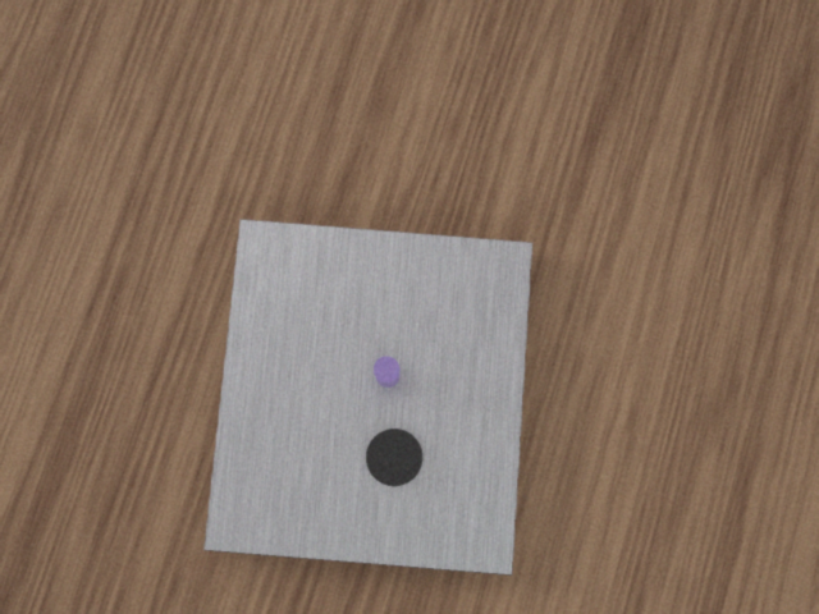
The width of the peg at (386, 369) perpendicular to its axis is 0.010 m.
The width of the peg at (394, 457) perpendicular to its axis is 0.023 m.
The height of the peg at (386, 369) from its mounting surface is 0.033 m.
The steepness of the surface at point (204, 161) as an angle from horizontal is 0 deg.
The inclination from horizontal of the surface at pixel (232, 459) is 0 deg.
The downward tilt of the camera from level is 82 deg.
